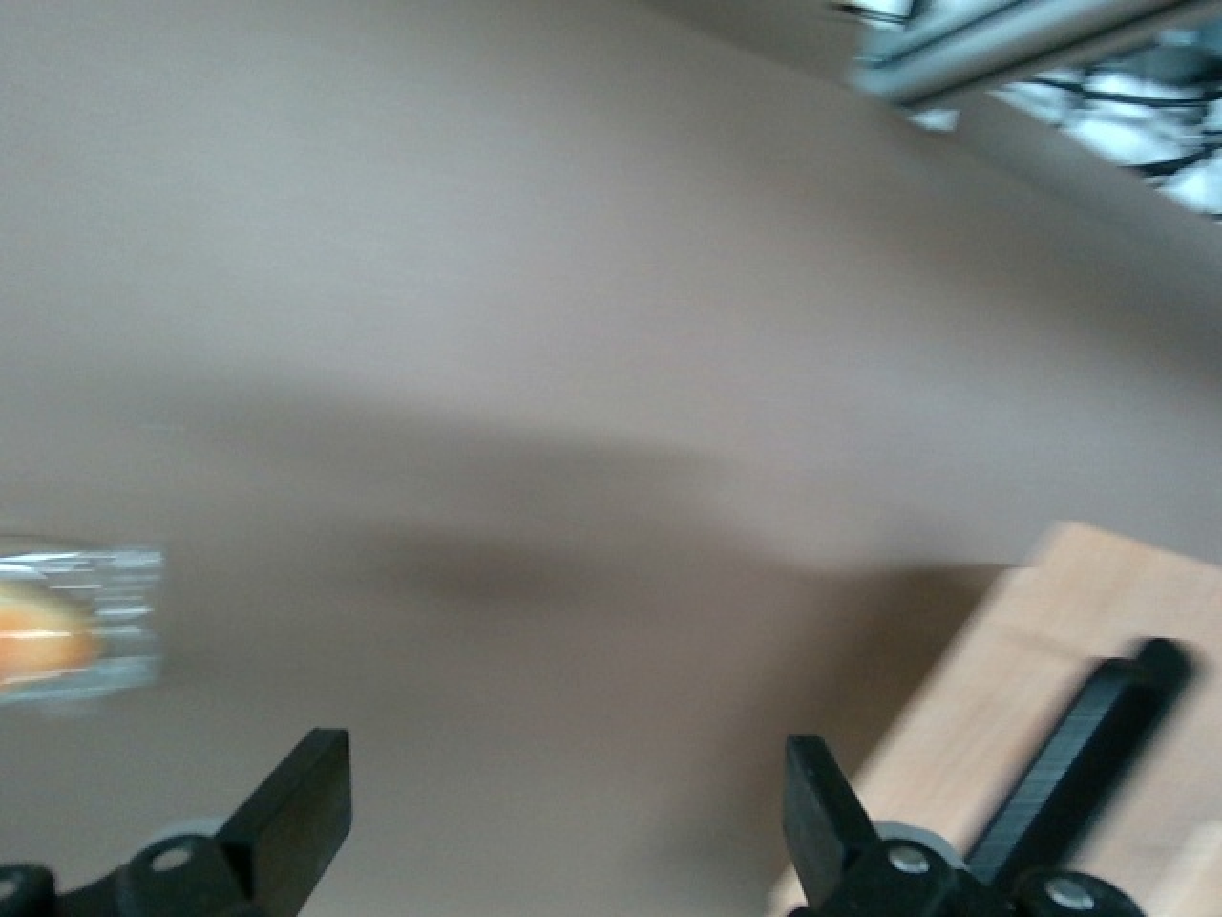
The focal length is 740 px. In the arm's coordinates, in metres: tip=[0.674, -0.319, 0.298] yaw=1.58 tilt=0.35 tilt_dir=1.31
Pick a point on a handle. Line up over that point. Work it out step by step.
Handle: at (1081, 755)
Spot straight below the gripper: (424, 436)
Offset right in the image ≈ 0.262 m
Offset up in the image ≈ -0.122 m
Image right, in the arm's axes = (cos(yaw), sin(yaw)) = (cos(1.58), sin(1.58)) = (-0.009, 1.000)
Image up, in the arm's axes = (-sin(yaw), cos(yaw)) = (-1.000, -0.009)
Move = offset right × image right + offset up × image up = 0.262 × (-0.009, 1.000) + (-0.122) × (-1.000, -0.009) = (0.120, 0.263) m
Goal = tip + move = (0.674, -0.319) + (0.120, 0.263) = (0.794, -0.056) m
Length of the move = √(0.120² + 0.263²) = 0.289 m
Lined up before the move (within 0.02 m)? 0.289 ≥ 0.02, so no
